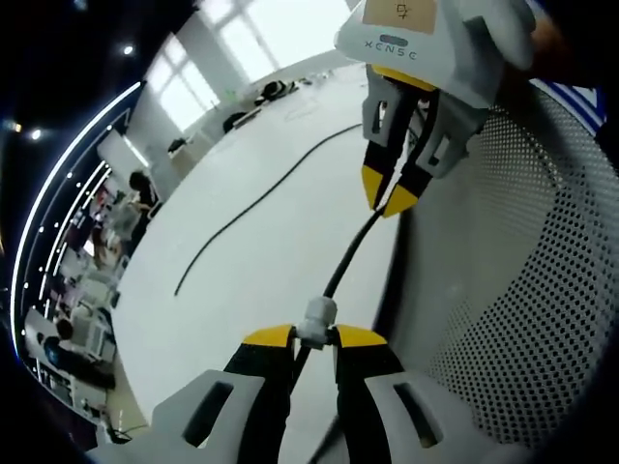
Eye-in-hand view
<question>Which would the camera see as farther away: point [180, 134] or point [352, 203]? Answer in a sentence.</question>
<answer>Ranking point [180, 134] and point [352, 203] by depth, the farther comes out as point [180, 134].</answer>
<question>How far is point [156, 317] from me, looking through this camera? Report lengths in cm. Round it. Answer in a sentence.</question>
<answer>Point [156, 317] lies at roughly 40 centimeters from the camera.</answer>
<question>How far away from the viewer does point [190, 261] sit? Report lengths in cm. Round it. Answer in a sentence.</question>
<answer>In camera coordinates, point [190, 261] has a depth of 46 centimeters.</answer>
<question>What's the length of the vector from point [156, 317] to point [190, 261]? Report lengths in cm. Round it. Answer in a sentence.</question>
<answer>Point [190, 261] lies at a distance from point [156, 317] of about 20 centimeters.</answer>
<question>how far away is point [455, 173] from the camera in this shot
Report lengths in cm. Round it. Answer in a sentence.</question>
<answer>Relative to the camera, point [455, 173] sits at a depth of 29 centimeters.</answer>
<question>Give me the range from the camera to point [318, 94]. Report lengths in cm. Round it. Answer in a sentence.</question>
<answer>Point [318, 94] sits 90 centimeters from the camera.</answer>
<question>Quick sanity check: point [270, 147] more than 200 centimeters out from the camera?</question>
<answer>No.</answer>
